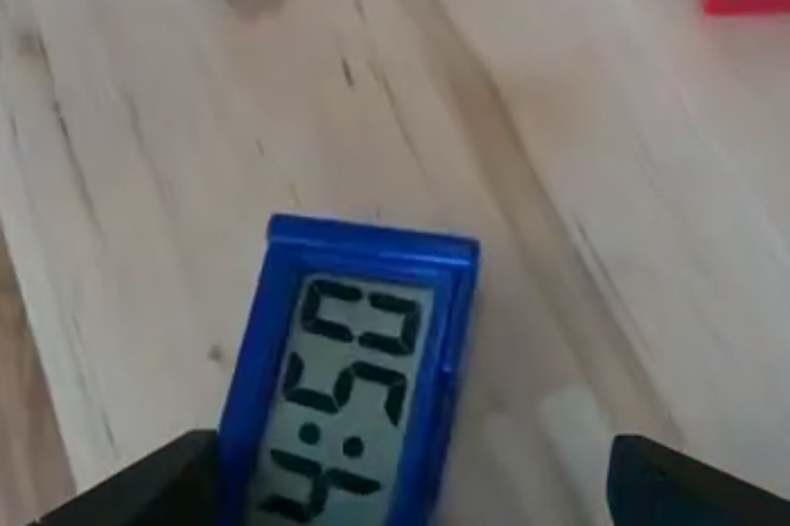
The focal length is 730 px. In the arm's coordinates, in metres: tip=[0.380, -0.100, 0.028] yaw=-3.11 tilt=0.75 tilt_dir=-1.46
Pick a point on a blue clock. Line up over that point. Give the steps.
Blue clock: pixel (344, 434)
Spot straight below the gripper: (415, 480)
Error right in the picture ≈ -0.011 m
Error up in the picture ≈ 0.007 m
Picture right, in the arm's axes = (cos(yaw), sin(yaw)) = (cos(-3.11), sin(-3.11)) = (-1.000, -0.032)
Picture up, in the arm's axes = (-sin(yaw), cos(yaw)) = (0.032, -1.000)
Move = error right × picture right + error up × picture up = -0.011 × (-1.000, -0.032) + 0.007 × (0.032, -1.000) = (0.011, -0.007) m
Goal = tip + move = (0.380, -0.100) + (0.011, -0.007) = (0.391, -0.107) m
Distance to move = √(0.011² + (-0.007)²) = 0.013 m
Already lined up (within 0.02 m)? 0.013 < 0.02, so yes
